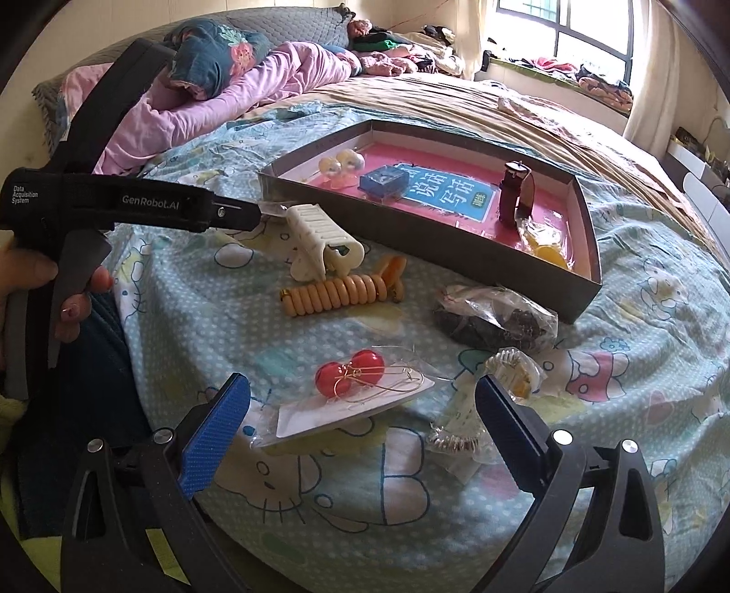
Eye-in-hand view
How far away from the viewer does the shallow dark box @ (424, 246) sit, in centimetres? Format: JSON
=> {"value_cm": 19.4}
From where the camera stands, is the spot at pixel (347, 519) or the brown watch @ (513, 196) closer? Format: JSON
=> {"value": "spot at pixel (347, 519)"}
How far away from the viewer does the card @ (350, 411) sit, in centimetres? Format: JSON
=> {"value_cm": 10.7}
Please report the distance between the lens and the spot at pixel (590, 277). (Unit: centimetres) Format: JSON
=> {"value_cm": 15.7}
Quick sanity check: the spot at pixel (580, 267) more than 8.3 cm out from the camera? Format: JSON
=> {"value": true}
